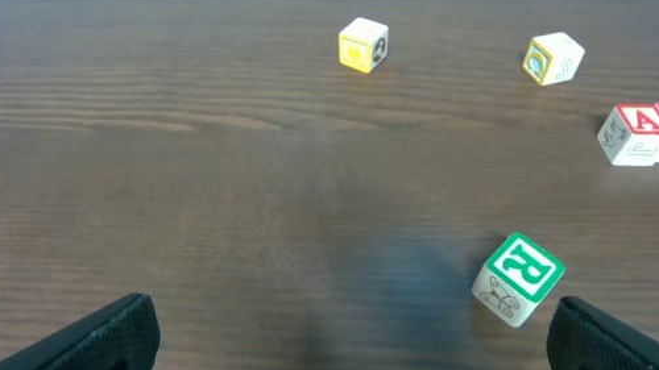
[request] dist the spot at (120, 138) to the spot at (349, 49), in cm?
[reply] Estimated: 18.7 cm.
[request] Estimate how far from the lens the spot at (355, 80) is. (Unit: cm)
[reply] Looks like 34.7 cm.
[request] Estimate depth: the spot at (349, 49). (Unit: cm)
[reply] That's 34.7 cm.
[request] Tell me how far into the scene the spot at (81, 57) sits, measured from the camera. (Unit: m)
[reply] Roughly 0.377 m from the viewpoint.
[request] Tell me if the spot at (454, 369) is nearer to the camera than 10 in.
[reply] Yes
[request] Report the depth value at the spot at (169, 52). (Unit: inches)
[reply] Estimated at 14.9 in.
